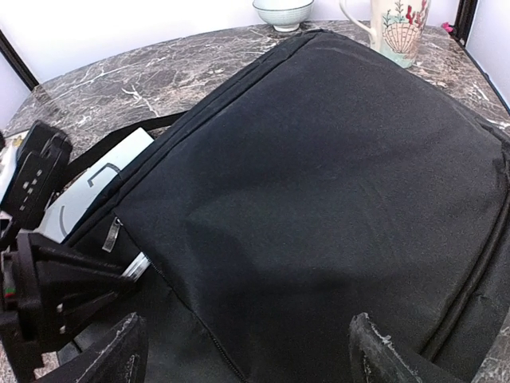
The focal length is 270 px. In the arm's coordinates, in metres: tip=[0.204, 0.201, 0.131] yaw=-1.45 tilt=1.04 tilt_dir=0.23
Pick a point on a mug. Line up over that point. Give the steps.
Mug: pixel (397, 23)
Going straight down, the gripper lands at: (270, 338)
Error right in the picture ≈ 0.194 m
Error up in the picture ≈ 0.333 m
Picture right, in the arm's axes = (cos(yaw), sin(yaw)) = (cos(-1.45), sin(-1.45)) = (0.121, -0.993)
Picture up, in the arm's axes = (-sin(yaw), cos(yaw)) = (0.993, 0.121)
Move = error right × picture right + error up × picture up = 0.194 × (0.121, -0.993) + 0.333 × (0.993, 0.121) = (0.354, -0.152) m
New position = tip + move = (0.204, 0.201) + (0.354, -0.152) = (0.558, 0.049) m
Length of the move = √(0.354² + (-0.152)²) = 0.385 m
Lined up before moving (within 0.02 m)? 0.385 ≥ 0.02, so no
